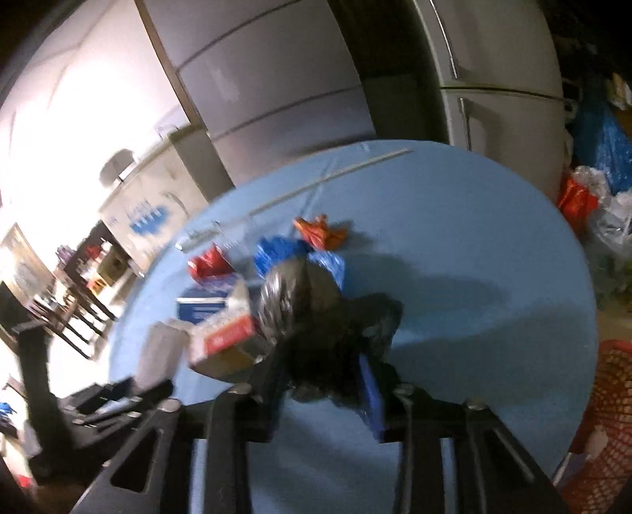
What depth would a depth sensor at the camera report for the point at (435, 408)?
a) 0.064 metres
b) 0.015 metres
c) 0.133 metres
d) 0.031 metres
a) 0.064 metres

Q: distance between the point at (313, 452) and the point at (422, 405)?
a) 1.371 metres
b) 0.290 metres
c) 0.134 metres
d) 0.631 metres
c) 0.134 metres

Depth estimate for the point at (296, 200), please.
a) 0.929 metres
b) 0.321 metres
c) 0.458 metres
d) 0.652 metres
c) 0.458 metres

